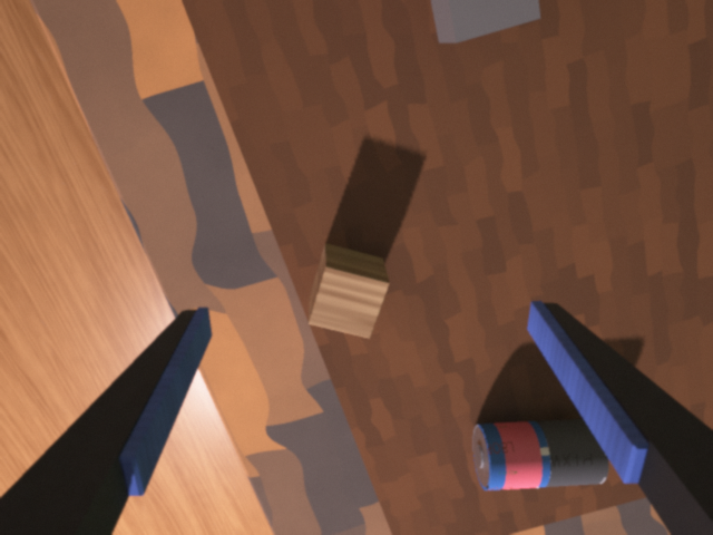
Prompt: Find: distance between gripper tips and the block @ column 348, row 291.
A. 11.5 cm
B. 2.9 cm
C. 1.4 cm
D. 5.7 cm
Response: A

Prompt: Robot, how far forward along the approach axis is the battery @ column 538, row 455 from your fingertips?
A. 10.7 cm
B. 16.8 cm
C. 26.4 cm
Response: A

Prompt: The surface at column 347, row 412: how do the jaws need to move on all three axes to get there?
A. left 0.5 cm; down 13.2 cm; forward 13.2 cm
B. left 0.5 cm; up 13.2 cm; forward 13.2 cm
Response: A

